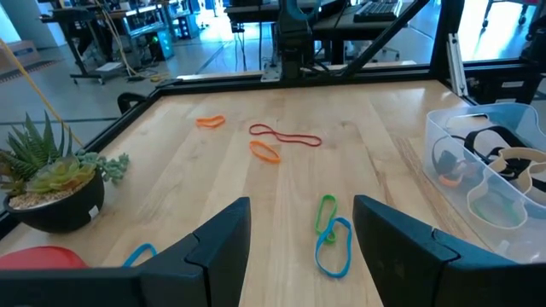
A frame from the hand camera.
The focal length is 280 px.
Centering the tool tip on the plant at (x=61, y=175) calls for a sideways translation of 10.2 inches left.
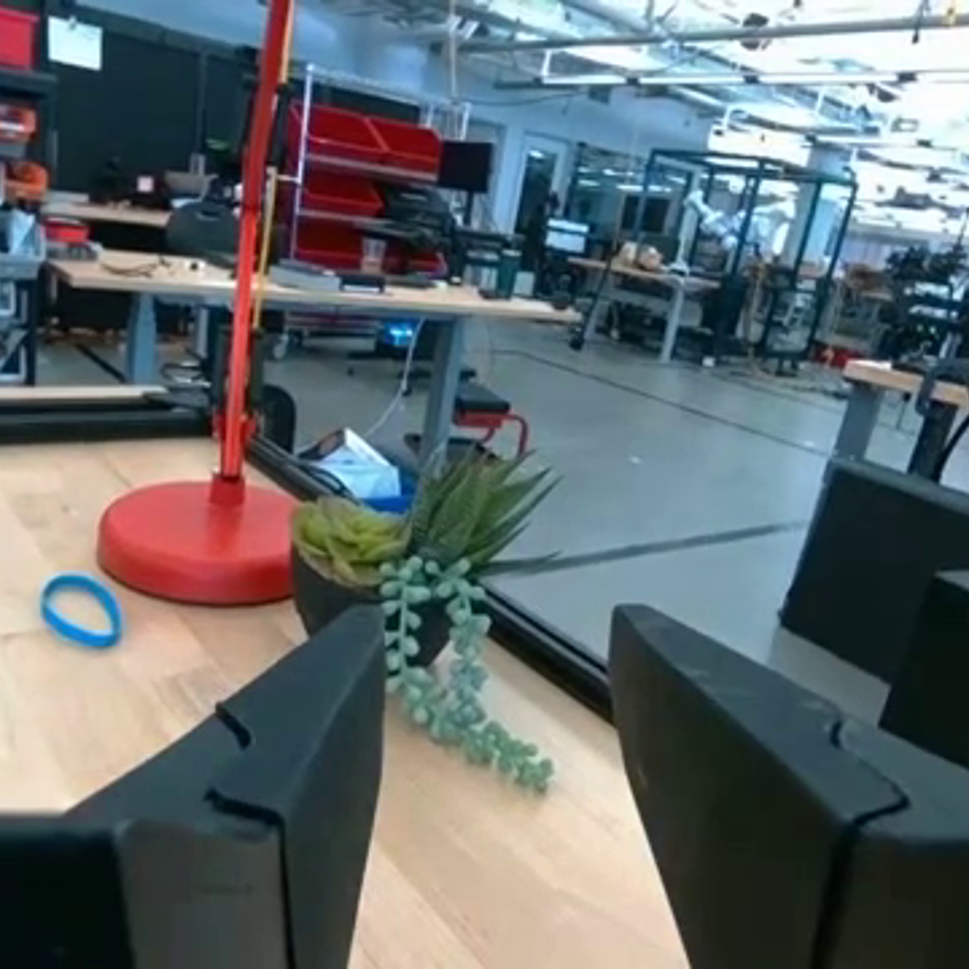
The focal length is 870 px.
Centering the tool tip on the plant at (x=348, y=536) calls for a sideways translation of 1.7 inches left.
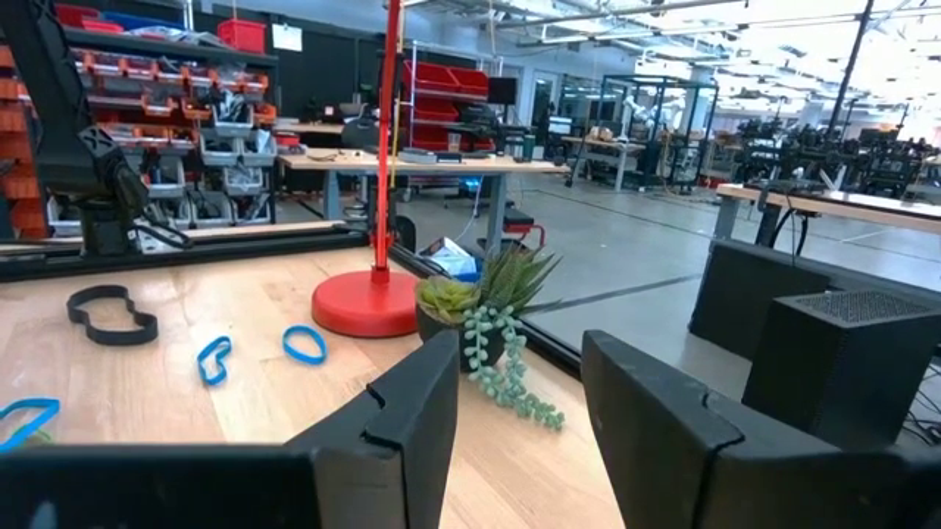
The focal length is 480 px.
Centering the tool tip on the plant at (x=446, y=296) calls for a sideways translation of 1.4 inches left.
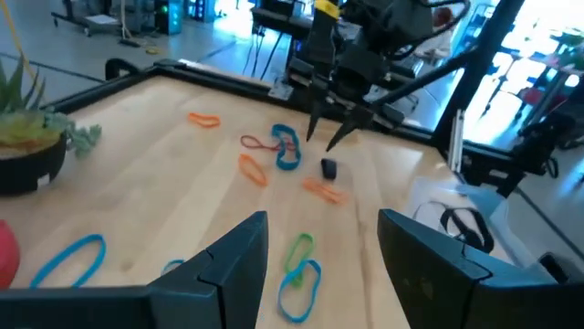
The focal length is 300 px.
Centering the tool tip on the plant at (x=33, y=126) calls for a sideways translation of 11.0 inches left.
